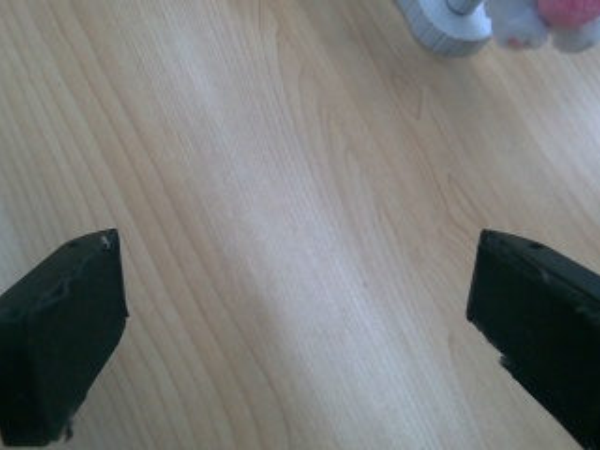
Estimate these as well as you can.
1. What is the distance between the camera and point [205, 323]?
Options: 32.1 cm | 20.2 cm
20.2 cm
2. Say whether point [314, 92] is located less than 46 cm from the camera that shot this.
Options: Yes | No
Yes
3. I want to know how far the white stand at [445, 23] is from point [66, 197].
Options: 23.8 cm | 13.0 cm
23.8 cm
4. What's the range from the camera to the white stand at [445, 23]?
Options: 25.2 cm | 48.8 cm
25.2 cm
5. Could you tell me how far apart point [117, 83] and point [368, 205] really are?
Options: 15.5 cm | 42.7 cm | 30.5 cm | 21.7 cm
15.5 cm
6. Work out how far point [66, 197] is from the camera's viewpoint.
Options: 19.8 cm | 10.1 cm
19.8 cm
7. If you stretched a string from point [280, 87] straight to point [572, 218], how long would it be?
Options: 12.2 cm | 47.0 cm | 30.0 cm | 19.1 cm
19.1 cm
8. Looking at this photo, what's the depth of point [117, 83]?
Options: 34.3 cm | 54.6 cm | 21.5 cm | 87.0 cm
21.5 cm
